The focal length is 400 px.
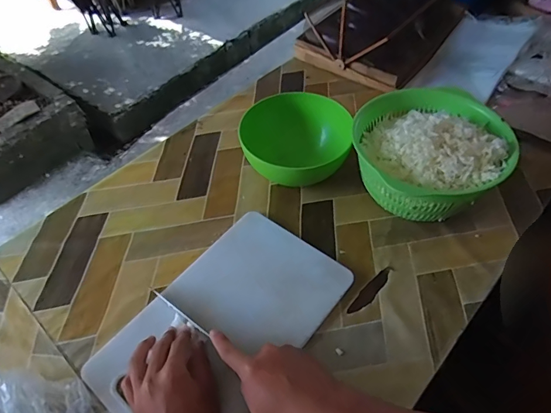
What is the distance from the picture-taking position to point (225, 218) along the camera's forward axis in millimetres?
651

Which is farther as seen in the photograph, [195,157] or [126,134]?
[126,134]

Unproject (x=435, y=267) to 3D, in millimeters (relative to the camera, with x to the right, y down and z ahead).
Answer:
(229, 88, 582)

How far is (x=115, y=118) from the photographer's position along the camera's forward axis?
2264mm

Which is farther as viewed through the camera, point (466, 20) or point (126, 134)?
point (126, 134)

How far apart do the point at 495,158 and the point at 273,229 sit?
0.322 m

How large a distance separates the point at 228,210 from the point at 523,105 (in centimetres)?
59.0

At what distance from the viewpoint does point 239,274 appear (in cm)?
55.9

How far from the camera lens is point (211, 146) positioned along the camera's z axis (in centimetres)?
75.6

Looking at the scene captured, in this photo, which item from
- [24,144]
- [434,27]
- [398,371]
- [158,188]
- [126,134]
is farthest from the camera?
[126,134]

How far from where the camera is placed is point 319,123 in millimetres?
693

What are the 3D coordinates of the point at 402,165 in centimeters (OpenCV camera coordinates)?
(18.0, -5.8, 57.3)

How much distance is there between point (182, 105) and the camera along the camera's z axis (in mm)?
2408

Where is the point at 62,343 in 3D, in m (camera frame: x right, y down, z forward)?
(-0.281, 0.181, 0.528)

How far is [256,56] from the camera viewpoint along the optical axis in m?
2.657

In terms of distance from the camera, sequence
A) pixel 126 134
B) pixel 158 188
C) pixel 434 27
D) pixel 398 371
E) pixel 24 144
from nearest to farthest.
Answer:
pixel 398 371 → pixel 158 188 → pixel 434 27 → pixel 24 144 → pixel 126 134

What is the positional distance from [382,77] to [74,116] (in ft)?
5.915

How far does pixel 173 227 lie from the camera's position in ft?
2.083

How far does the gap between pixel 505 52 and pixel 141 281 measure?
79.6 cm

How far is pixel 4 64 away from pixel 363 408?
2.672m

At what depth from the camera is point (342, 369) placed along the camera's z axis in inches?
19.49

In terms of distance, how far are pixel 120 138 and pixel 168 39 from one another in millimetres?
783

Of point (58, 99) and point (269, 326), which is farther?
point (58, 99)
